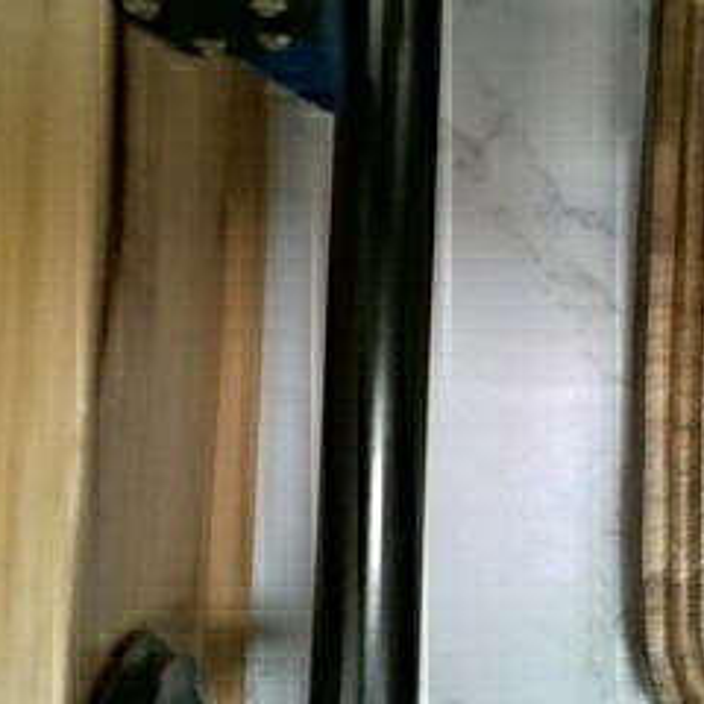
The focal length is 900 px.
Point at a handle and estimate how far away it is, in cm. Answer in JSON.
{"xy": [379, 365], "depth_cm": 17.3}
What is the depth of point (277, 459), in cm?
25.9
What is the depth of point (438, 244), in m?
0.265
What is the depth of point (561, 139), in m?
0.264
